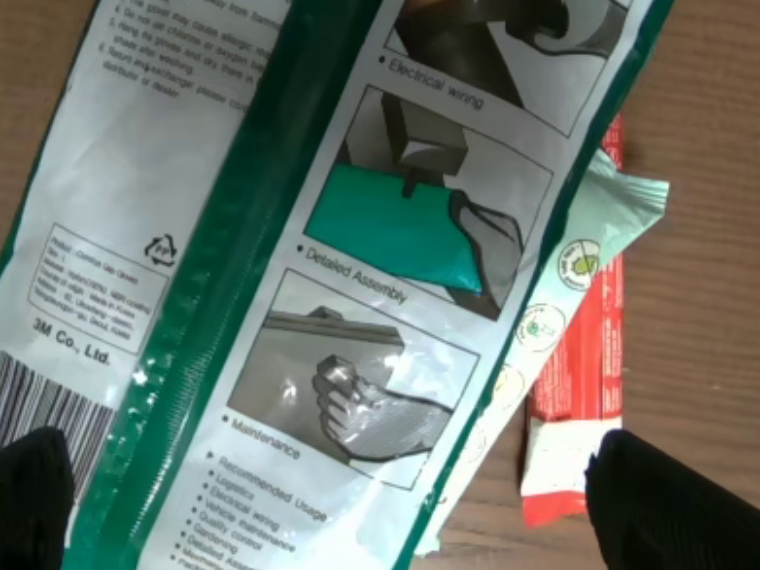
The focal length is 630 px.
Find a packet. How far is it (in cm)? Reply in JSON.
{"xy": [253, 491], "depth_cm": 15.8}
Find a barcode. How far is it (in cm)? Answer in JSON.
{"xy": [30, 403], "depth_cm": 16.5}
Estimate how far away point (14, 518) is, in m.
0.082
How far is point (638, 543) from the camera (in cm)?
8.2
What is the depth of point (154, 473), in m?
0.161
